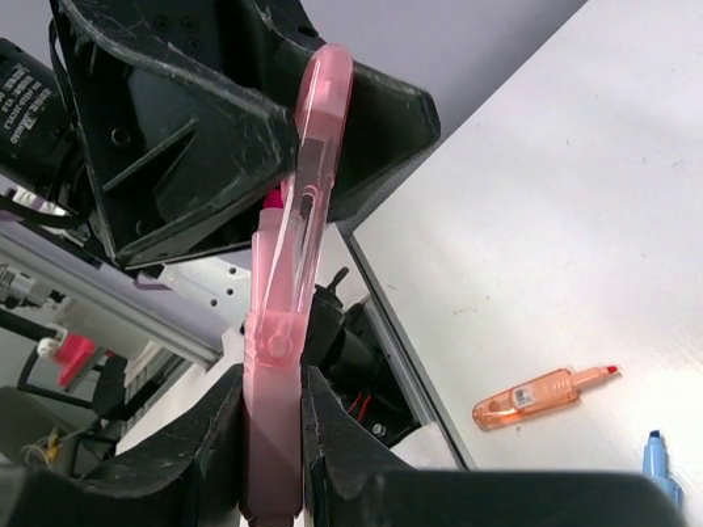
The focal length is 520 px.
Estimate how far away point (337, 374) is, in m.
0.514
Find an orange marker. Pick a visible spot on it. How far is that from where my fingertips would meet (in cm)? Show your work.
Where the fingertips would meet: pixel (274, 377), depth ≈ 14.9 cm
Orange marker: pixel (555, 390), depth ≈ 38.4 cm
Ahead = object depth - fingertip depth = 38.4 - 14.9 = 23.5 cm
Right of the fingertips ≈ 20.2 cm
Down from the fingertips ≈ 4.0 cm
Total distance = √(ahead² + right² + down²) = √(23.5² + 20.2² + 4.0²) = 31.2 cm
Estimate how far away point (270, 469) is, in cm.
11.1
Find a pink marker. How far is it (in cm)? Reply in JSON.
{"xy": [287, 239], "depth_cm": 12.0}
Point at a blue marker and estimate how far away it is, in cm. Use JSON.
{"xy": [655, 464], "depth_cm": 31.5}
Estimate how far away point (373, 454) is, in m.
0.083
